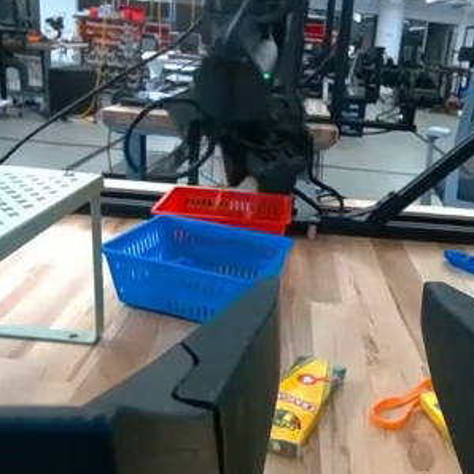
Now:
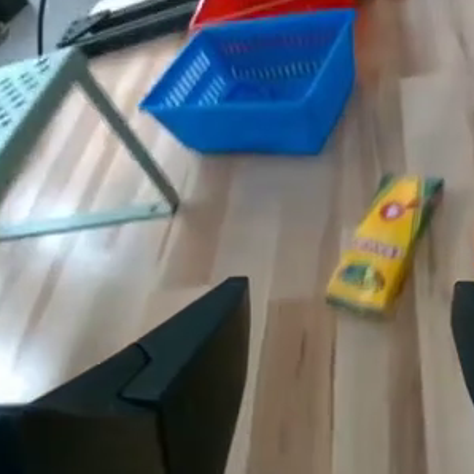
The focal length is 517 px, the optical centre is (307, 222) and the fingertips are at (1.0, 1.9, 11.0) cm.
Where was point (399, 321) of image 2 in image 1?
[306, 464]
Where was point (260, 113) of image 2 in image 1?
[211, 280]
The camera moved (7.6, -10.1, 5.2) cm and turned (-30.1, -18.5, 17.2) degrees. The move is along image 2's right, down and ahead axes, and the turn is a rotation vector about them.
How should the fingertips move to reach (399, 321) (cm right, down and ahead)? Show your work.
Match in image 1: (306, 464)
Lens distortion: small
With the camera's turn undone = (306, 464) rotated by (30.1, 18.5, -17.2) degrees = (503, 148)
Shift in y = 148 − 321 = -173 px
Pixels from centre = 148 − 222 = -74 px
Depth = (focal length × move down − pixels from centre × move ahead) ÷ shift = (517 × (-10.1) − (-74) × 5.2) ÷ (-173) = (-5221.7 − (-384.8)) ÷ (-173) = -4836.9 ÷ (-173) = 28.0 cm
Right of the camera = (x − centre x) × depth ÷ focal length = (399 − 307) × 28.0 ÷ 517 = 5.0 cm
Down from the camera = (y − centre y) × depth ÷ focal length = (321 − 222) × 28.0 ÷ 517 = 5.4 cm
From the fingertips = (right, down, depth) − fingertips = (5.0, 5.4, 28.0) − (1.0, 1.9, 11.0) = (4.0, 3.5, 17.0) cm
If I closed now, would that point be between the fingertips? no
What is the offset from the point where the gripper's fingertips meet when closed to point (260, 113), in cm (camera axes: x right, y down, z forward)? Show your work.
Match in image 1: (211, 280)
Lens distortion: small
With the camera's turn undone = (211, 280) rotated by (30.1, 18.5, -17.2) degrees = (359, -1)
Shift in y = -1 − 113 = -114 px
Pixels from centre = -1 − 222 = -223 px
Depth = (focal length × move down − pixels from centre × move ahead) ÷ shift = (517 × (-10.1) − (-223) × 5.2) ÷ (-114) = (-5221.7 − (-1159.6)) ÷ (-114) = -4062.1 ÷ (-114) = 35.6 cm
Right of the camera = (x − centre x) × depth ÷ focal length = (260 − 307) × 35.6 ÷ 517 = -3.2 cm
Down from the camera = (y − centre y) × depth ÷ focal length = (113 − 222) × 35.6 ÷ 517 = -7.5 cm
From the fingertips = (right, down, depth) − fingertips = (-3.2, -7.5, 35.6) − (1.0, 1.9, 11.0) = (-4.2, -9.4, 24.6) cm
If I closed now, would that point be between the fingertips? no
